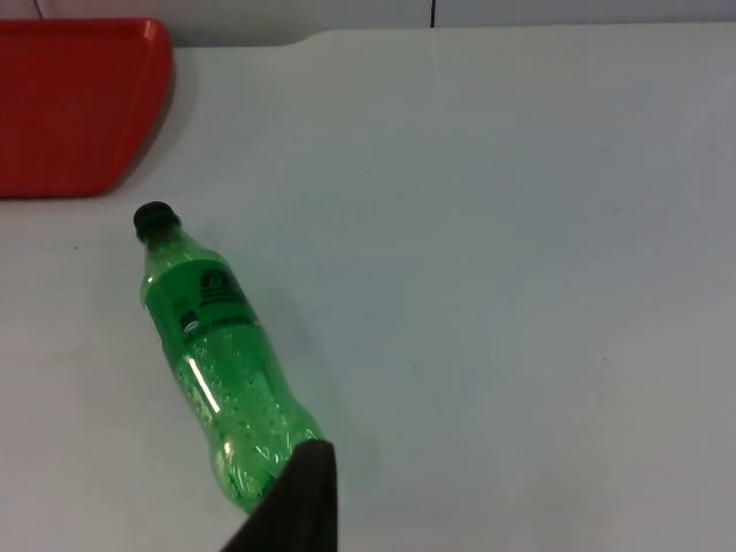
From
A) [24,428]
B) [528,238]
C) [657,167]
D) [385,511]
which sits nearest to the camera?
[385,511]

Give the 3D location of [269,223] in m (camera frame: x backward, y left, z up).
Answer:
(-0.546, 0.076, 0.057)

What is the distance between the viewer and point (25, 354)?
47.2 cm

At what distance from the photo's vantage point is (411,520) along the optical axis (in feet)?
1.30

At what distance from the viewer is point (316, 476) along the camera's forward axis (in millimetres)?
99

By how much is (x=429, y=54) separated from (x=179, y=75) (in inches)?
9.49

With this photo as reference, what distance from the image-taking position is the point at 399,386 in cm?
45.1

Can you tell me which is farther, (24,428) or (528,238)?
(528,238)

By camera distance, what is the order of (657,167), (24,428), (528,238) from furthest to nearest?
(657,167) → (528,238) → (24,428)

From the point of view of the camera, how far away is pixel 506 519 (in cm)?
39.5

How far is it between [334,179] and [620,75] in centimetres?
29.9

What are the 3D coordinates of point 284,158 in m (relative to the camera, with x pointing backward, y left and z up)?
(-0.594, 0.069, 0.117)

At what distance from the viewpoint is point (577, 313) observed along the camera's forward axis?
48.6 cm

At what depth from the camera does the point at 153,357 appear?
0.47m

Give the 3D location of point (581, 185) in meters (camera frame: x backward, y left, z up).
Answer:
(-0.568, -0.173, 0.089)

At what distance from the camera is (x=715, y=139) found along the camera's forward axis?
1.970 feet

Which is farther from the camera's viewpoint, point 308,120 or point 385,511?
point 308,120

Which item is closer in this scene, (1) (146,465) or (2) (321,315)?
(1) (146,465)

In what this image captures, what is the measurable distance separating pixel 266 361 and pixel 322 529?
321 mm

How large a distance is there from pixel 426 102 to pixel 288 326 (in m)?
0.28

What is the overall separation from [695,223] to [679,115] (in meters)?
0.14

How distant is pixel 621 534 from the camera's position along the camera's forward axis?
1.277ft

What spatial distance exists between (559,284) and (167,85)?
0.39 m
